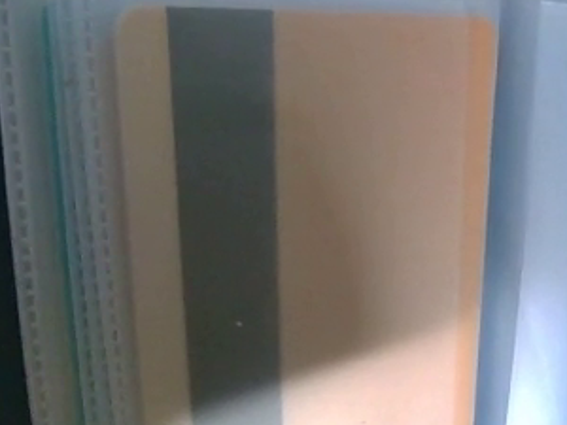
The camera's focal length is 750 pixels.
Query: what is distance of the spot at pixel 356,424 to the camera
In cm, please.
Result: 11.0
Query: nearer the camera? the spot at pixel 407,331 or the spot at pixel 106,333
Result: spot at pixel 106,333
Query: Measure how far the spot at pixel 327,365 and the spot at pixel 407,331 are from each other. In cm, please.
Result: 1.4
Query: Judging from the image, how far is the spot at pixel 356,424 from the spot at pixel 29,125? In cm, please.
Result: 6.1
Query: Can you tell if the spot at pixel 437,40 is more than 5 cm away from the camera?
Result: Yes
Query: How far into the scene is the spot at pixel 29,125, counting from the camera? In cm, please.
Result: 8.8
